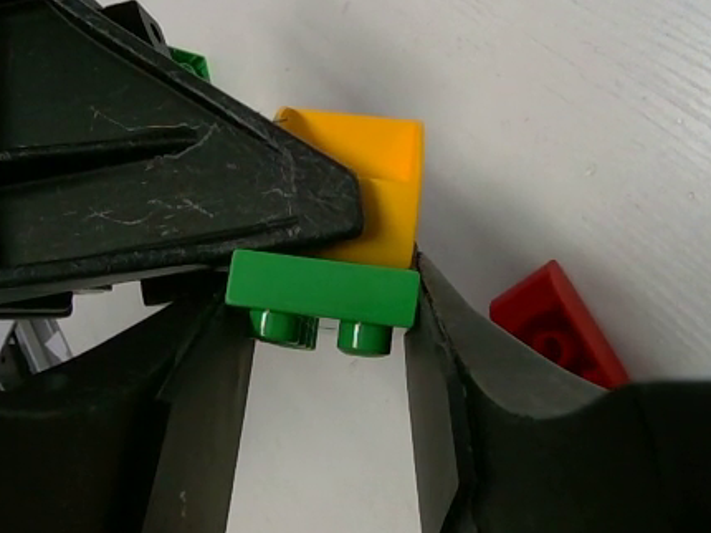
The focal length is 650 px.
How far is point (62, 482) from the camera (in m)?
0.05
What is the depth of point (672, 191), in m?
0.24
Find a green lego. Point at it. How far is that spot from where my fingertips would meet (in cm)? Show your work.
Where the fingertips would meet: pixel (331, 267), depth ≈ 14.9 cm
Green lego: pixel (290, 292), depth ≈ 10.9 cm
Forward = object depth - fingertip depth = 10.9 - 14.9 = -4.0 cm
Right of the fingertips ≈ -0.5 cm
Down from the fingertips ≈ 0.0 cm
Straight-line distance = sqrt(forward^2 + right^2 + down^2) = sqrt((-4.0)^2 + (-0.5)^2 + 0.0^2) = 4.0 cm
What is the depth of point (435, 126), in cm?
31.5
